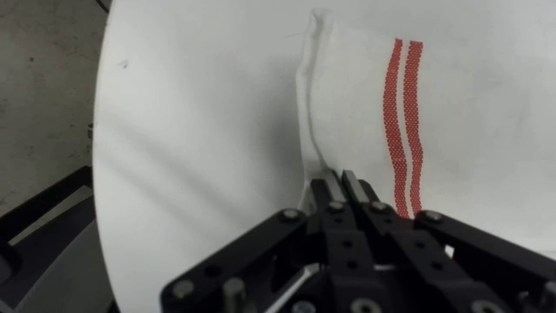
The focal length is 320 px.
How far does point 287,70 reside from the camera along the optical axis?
0.22m

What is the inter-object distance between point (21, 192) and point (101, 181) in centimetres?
108.8

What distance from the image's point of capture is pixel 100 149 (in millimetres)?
236

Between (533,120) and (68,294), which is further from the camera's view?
(68,294)

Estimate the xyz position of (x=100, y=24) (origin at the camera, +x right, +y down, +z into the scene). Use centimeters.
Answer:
(-50.4, -37.5, 90.1)

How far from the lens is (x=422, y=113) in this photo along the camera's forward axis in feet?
0.74

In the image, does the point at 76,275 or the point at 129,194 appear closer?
the point at 129,194

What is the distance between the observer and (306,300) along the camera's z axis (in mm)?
85

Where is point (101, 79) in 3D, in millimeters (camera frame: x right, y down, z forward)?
(-122, -53, 219)

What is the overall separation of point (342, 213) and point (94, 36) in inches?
40.44

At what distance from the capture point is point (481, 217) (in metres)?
0.26

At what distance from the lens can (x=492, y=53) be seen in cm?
21.7

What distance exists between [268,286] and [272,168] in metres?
0.14

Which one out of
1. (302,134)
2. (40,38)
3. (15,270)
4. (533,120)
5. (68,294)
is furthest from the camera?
(40,38)

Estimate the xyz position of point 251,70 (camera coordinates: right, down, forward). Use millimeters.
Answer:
(-19, -59, 219)

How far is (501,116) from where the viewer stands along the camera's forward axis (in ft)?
0.76

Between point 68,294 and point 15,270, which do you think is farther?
point 15,270

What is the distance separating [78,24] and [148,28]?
888 mm

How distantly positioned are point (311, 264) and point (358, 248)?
0.04 meters

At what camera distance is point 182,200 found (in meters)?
0.25

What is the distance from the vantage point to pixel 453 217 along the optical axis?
253 mm

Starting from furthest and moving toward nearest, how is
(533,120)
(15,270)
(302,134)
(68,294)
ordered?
(15,270)
(68,294)
(533,120)
(302,134)

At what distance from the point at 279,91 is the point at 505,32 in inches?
6.15
